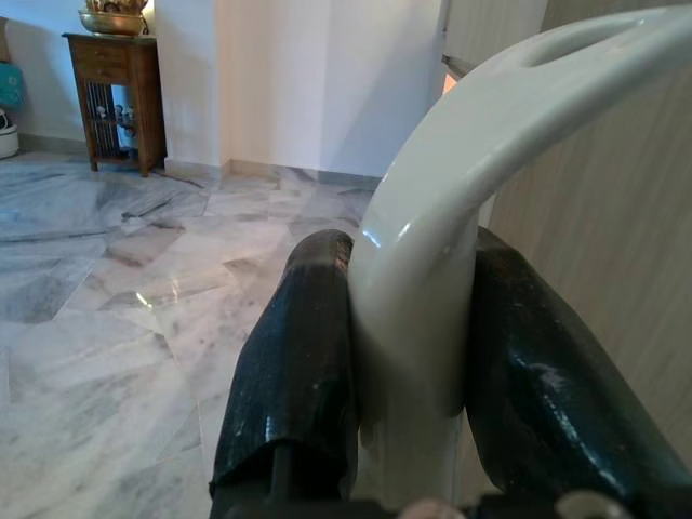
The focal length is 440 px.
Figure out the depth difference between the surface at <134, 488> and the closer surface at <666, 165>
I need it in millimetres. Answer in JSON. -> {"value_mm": 374}
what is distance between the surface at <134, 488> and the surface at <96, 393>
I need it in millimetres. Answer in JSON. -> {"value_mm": 287}
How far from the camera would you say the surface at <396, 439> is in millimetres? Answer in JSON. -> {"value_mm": 74}
